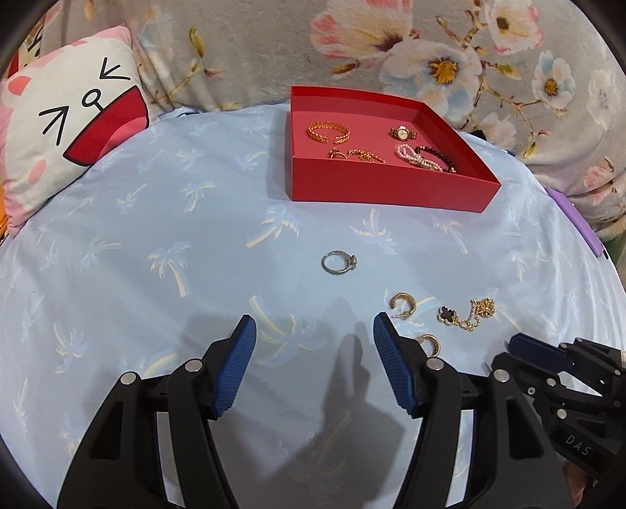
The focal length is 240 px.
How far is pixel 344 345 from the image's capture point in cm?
13.2

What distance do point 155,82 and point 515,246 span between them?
27.74 inches

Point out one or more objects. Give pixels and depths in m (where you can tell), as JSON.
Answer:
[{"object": "gold cuff bracelet", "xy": [328, 130]}, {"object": "gold watch", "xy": [402, 133], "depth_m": 0.323}, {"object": "pearl bracelet", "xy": [417, 159]}, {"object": "silver ring", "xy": [339, 262]}, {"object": "dark bead bracelet", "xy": [436, 157]}]

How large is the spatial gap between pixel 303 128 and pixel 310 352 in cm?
30.7

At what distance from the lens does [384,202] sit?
230mm

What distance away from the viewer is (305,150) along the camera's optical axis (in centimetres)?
28.2

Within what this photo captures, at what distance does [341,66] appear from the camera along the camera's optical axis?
350 millimetres

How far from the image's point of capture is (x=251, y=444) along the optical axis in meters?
0.088

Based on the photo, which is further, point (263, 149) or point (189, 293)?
point (263, 149)

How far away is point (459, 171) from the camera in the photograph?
288 millimetres

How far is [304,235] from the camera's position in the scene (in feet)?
0.630

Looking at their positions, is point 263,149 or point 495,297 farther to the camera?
point 263,149

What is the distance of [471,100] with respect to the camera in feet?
1.184

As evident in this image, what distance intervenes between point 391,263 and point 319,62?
0.404m

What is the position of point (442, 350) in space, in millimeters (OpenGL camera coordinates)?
(84, -63, -132)

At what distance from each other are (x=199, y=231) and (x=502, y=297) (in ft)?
0.889

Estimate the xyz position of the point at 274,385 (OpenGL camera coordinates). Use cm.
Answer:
(-2.1, -6.9, -11.2)

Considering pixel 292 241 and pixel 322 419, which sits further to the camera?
pixel 292 241
